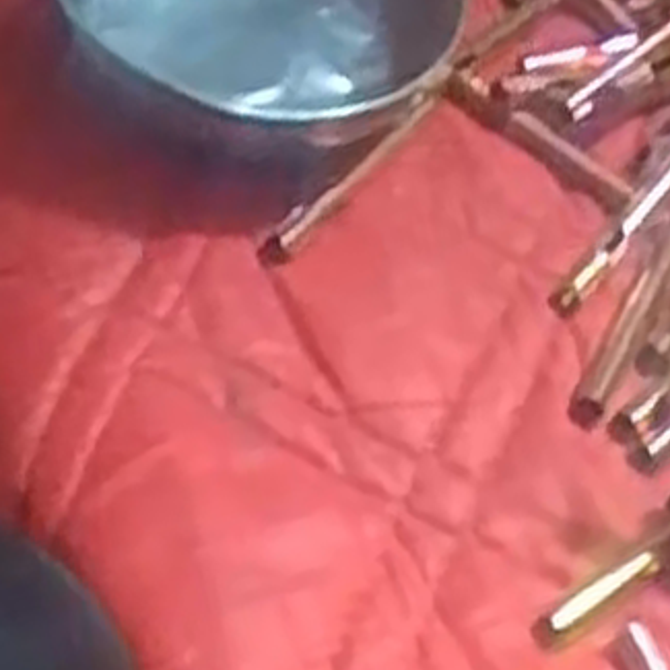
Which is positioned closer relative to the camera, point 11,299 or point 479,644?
point 479,644

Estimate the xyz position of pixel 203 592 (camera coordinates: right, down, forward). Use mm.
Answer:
(-34, 66, 425)

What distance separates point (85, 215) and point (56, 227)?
0.40 inches

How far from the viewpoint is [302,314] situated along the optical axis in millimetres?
489

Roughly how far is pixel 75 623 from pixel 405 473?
0.121m

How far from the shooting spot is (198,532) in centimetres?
43.7

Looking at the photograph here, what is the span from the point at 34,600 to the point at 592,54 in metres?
0.291

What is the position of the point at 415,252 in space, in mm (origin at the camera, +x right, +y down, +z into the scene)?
(25, -25, 504)

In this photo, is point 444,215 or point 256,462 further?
point 444,215

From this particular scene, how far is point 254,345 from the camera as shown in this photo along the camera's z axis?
1.580ft

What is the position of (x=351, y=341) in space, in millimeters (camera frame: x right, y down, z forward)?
(5, 2, 484)

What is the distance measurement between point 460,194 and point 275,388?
98 millimetres

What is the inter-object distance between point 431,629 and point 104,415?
10.8cm

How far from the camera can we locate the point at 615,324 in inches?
19.69

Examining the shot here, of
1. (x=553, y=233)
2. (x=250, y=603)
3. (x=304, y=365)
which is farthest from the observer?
(x=553, y=233)

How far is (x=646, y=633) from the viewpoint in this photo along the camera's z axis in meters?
0.431

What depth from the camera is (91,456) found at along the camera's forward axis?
1.476 ft

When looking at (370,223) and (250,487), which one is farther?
(370,223)

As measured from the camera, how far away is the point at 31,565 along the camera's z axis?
1.228ft

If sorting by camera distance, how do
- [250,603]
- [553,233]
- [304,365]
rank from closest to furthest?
[250,603] < [304,365] < [553,233]

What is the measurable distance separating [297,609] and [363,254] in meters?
0.123

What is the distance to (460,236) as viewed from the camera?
51.0 cm

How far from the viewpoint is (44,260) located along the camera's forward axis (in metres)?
0.498
